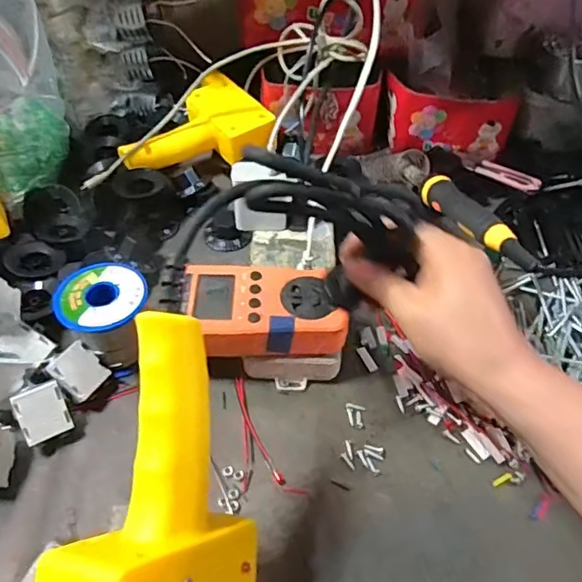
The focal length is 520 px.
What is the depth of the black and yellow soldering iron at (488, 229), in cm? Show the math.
Opposite edges: (424, 181), (543, 267)
Actual span across the line of sight ≈ 9.8 cm
Apparent span = √((543 − 424)² + (267 − 181)²) = 147 px
Depth = focal length × actual span ÷ apparent span = 520 × 9.8 ÷ 147 = 34.7 cm
